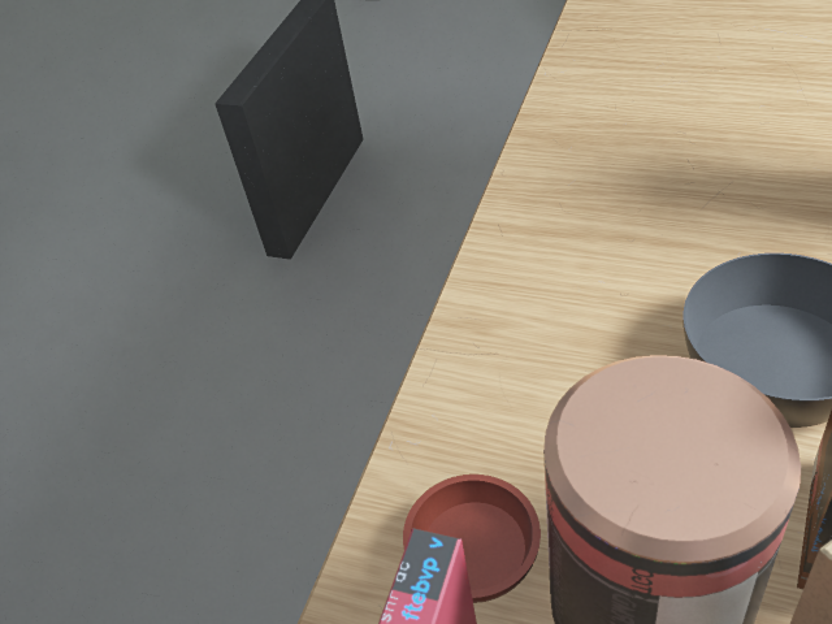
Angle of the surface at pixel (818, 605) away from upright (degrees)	0
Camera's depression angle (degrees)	45
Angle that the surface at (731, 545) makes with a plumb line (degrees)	44
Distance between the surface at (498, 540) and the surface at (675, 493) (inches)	5
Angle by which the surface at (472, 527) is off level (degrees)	0
